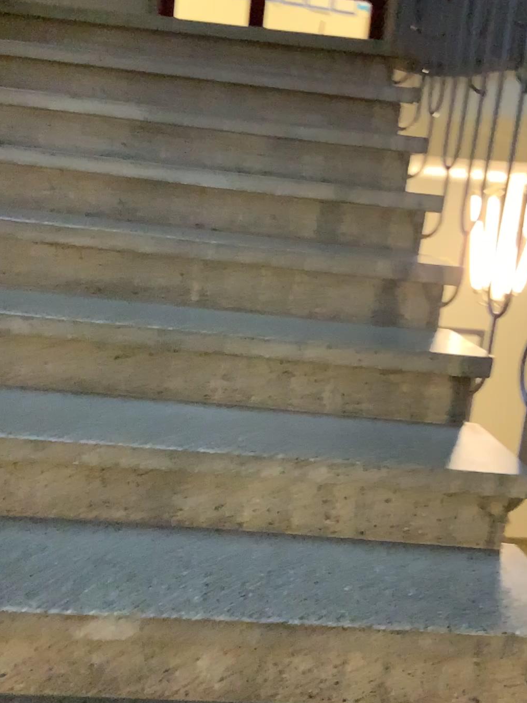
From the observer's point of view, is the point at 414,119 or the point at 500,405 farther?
the point at 414,119

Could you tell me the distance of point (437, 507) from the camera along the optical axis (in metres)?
1.58

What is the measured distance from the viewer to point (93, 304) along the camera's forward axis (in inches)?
75.9

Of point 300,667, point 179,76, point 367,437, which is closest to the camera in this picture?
point 300,667

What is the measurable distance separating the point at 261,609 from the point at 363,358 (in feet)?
2.25

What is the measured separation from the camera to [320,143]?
2595 millimetres

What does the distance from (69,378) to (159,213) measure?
2.27ft

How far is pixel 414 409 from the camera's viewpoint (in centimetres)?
187

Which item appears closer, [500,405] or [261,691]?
[261,691]

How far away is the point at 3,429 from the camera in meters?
1.52

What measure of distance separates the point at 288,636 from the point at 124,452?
1.46ft

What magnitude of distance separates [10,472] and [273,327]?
71 centimetres

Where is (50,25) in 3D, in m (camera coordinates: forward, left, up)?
(3.22, 0.81, 1.24)

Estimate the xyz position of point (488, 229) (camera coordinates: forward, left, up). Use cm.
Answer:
(197, -53, 28)

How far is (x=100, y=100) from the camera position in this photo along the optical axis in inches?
105

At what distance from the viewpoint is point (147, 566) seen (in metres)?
1.40

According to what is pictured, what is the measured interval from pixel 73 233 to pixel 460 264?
3.26 feet

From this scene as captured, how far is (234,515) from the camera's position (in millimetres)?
1563

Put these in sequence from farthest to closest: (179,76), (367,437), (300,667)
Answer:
(179,76)
(367,437)
(300,667)

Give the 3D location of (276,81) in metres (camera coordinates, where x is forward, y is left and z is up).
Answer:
(2.88, -0.05, 0.92)

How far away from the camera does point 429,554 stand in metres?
1.57

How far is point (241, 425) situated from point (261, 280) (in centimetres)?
51
